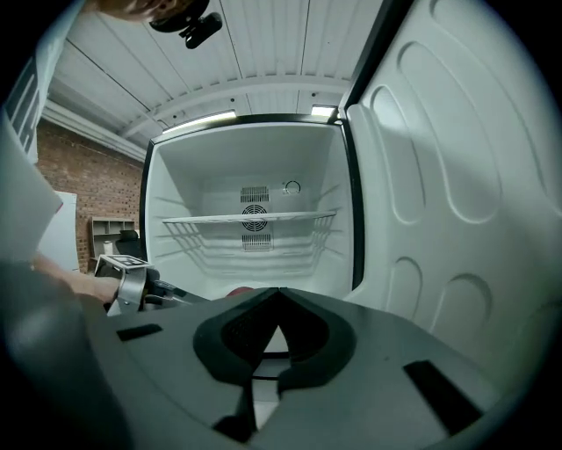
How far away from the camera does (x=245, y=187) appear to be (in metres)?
0.405

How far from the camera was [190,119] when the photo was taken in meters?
1.699

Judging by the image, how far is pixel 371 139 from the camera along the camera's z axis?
0.120 metres

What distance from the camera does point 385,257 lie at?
0.382 feet

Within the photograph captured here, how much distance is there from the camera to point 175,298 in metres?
0.141

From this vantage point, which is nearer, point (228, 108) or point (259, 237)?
point (259, 237)

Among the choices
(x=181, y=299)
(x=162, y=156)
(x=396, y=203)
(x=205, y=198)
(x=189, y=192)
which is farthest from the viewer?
(x=205, y=198)

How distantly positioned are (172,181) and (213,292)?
35.6 centimetres

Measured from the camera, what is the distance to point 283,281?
0.405m

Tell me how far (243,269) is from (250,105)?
7.816 feet

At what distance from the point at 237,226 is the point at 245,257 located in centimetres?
10.0

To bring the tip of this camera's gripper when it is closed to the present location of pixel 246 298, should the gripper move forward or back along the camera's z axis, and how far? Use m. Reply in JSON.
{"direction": "back", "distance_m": 0.021}

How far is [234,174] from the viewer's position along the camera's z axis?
0.369m

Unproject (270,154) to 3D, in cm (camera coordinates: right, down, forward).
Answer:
(-2.0, -15.7, 28.2)

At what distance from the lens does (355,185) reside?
165 millimetres

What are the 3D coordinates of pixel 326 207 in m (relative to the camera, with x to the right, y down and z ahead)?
(0.103, -0.035, 0.286)

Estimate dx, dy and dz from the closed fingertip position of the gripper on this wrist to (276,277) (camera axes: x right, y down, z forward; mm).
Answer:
(-5, 118, 299)

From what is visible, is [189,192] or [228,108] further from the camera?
[228,108]

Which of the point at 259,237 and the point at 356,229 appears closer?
the point at 356,229

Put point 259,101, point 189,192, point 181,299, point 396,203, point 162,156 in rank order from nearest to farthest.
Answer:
point 396,203
point 181,299
point 162,156
point 189,192
point 259,101

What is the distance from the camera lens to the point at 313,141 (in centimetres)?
23.4

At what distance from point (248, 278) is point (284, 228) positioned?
193 mm

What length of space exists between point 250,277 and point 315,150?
1.300ft

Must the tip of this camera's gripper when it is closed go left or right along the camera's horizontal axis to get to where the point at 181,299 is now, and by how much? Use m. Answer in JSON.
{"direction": "left", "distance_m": 0.129}

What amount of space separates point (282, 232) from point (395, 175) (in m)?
0.333

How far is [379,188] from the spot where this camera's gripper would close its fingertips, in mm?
147

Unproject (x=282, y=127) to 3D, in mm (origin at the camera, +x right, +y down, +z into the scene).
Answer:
(4, -170, 207)
